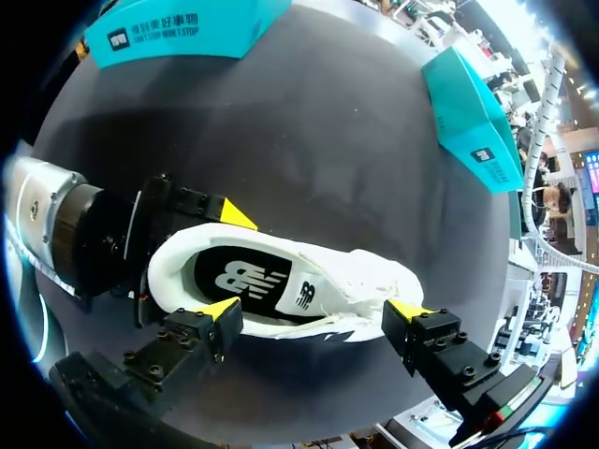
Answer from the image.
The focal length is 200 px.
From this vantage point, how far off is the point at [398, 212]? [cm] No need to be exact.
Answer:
Close to 28 centimeters.
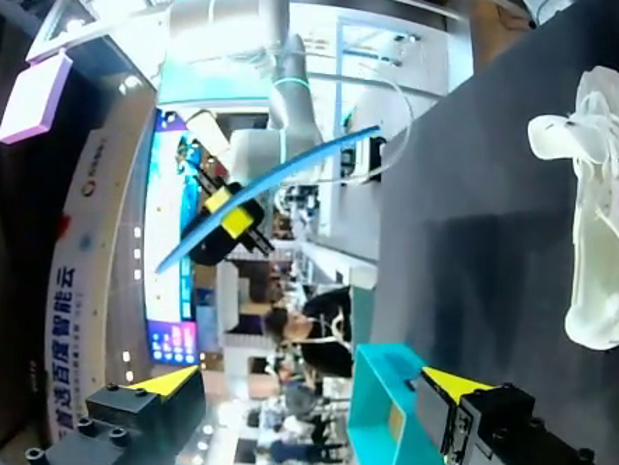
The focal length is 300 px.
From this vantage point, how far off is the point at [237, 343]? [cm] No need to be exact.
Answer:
Close to 608 centimeters.
